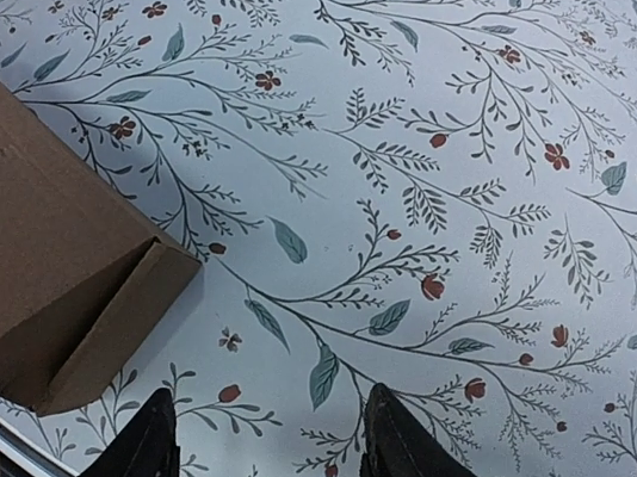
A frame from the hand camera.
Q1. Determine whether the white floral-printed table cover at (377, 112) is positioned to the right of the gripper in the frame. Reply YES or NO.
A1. YES

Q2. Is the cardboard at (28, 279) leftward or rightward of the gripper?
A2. left

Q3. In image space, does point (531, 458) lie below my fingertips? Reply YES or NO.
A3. YES

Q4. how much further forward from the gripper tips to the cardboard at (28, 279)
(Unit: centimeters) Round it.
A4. 3 centimeters

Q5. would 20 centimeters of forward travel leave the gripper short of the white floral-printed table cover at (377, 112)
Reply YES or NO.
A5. NO

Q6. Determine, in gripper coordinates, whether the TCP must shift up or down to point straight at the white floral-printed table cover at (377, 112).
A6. up

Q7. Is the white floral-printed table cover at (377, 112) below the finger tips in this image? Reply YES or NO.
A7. NO

